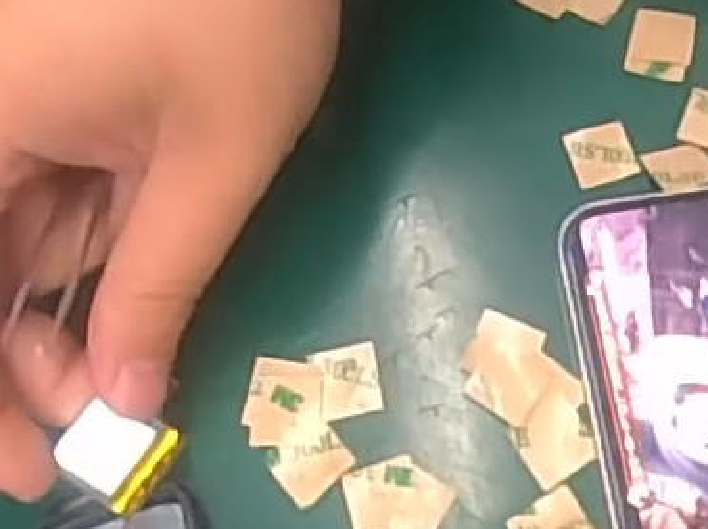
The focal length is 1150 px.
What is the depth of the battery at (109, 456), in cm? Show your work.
Endpoints: (72, 422), (160, 483)
Physical size ≈ 2.1 cm
Size in the image = sqrt((160 - 72)^2 + (483 - 422)^2) = 107 px
Distance from the camera = focal length * physical size / size in the image = 1150 * 2.1 / 107 = 22.6 cm
